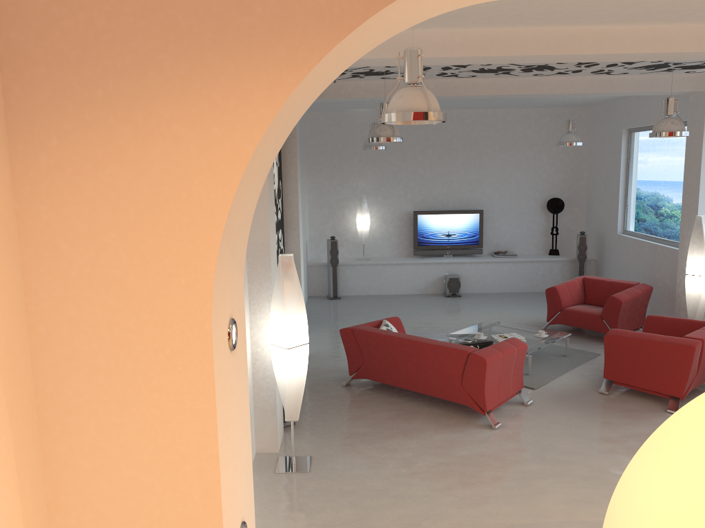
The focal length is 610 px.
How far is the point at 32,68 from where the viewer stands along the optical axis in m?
1.55

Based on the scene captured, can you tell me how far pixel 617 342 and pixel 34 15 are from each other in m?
6.22

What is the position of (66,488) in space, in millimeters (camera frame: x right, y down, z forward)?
(-812, 638, 1734)

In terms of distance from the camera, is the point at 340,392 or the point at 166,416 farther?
the point at 340,392

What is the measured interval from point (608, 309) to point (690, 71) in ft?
10.2

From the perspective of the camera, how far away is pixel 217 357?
1726mm

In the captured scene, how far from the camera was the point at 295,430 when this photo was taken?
228 inches

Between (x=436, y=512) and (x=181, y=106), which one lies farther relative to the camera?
(x=436, y=512)

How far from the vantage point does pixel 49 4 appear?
1526mm

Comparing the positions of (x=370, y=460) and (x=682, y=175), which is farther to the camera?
(x=682, y=175)

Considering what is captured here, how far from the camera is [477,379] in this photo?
5.70 meters

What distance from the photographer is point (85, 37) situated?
154cm

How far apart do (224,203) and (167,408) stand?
59cm

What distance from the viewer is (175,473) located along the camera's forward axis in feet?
5.67

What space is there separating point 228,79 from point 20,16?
0.54 meters

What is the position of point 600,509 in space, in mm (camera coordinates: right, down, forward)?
(1771, 1761, 4368)

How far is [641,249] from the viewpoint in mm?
9793

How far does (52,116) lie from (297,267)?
636cm

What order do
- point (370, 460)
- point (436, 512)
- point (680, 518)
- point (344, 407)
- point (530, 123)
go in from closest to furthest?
point (680, 518), point (436, 512), point (370, 460), point (344, 407), point (530, 123)

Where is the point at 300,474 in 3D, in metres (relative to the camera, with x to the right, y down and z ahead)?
(-0.42, 1.71, 4.96)

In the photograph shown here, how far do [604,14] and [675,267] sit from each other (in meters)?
5.53

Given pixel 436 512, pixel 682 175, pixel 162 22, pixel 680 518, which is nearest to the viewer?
pixel 162 22

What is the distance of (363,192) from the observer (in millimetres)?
12040
